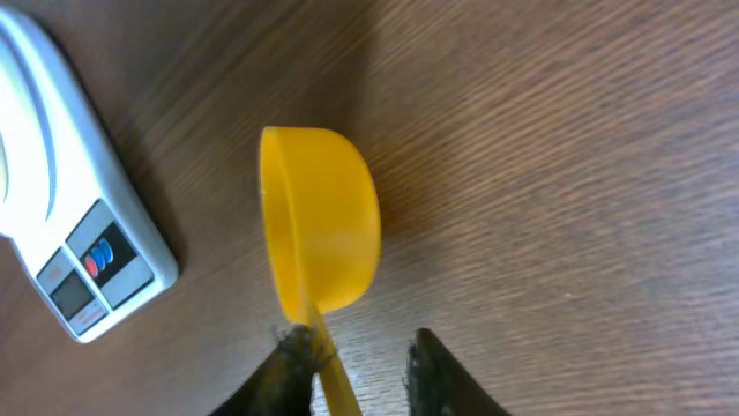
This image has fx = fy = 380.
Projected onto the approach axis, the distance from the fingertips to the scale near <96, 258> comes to 12.7 cm.
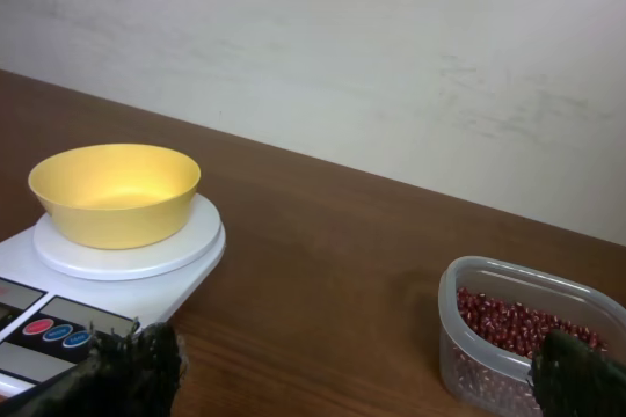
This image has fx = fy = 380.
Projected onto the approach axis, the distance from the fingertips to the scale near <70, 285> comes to 15.2 cm.
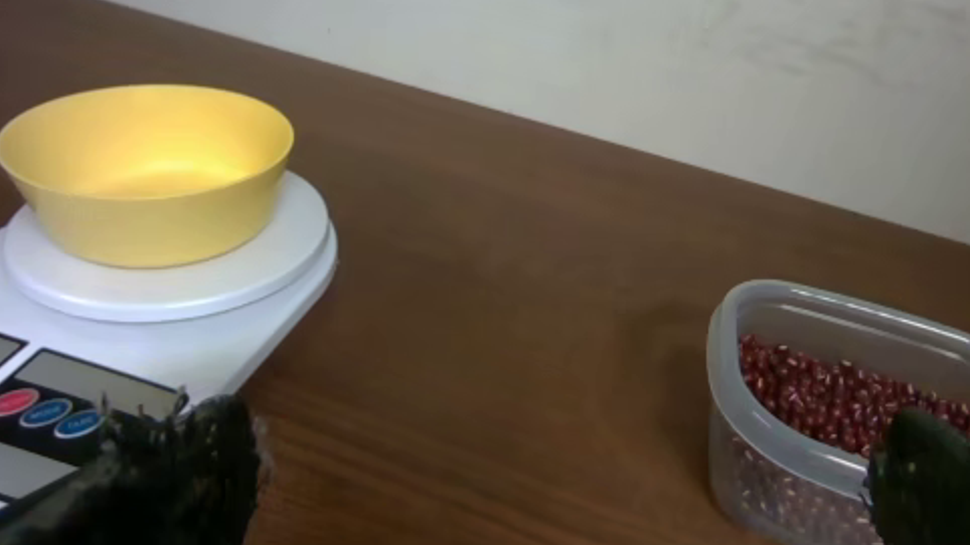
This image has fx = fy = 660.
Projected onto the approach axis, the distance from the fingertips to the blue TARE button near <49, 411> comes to 11.7 cm.
